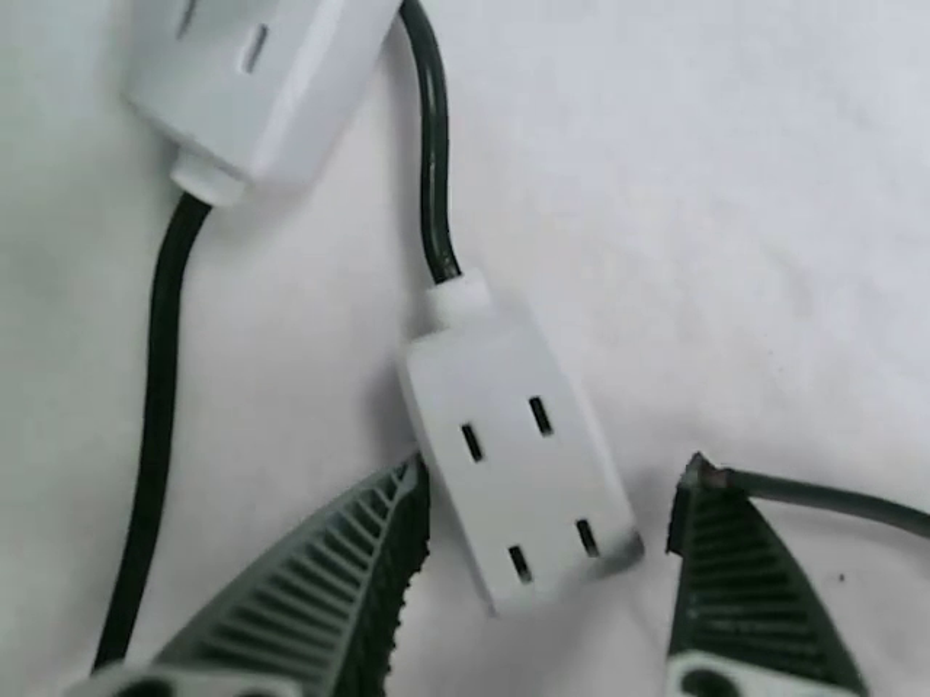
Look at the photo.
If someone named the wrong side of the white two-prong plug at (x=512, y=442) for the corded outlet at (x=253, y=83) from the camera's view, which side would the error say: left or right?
right

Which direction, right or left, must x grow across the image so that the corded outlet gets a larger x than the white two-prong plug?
left

